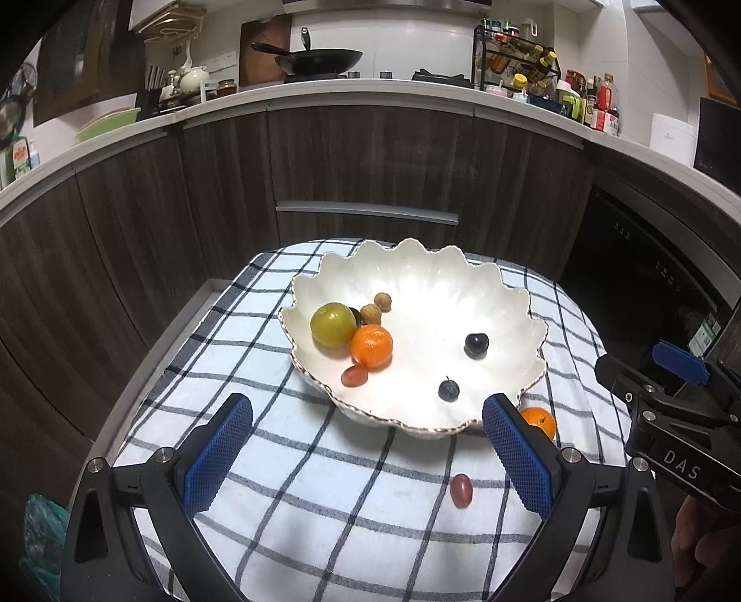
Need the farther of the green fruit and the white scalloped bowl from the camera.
Looks like the white scalloped bowl.
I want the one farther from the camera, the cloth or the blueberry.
Probably the blueberry.
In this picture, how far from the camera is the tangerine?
About 28.3 centimeters.
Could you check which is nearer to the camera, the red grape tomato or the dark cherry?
The red grape tomato is nearer.
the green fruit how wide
About 4.8 centimeters.
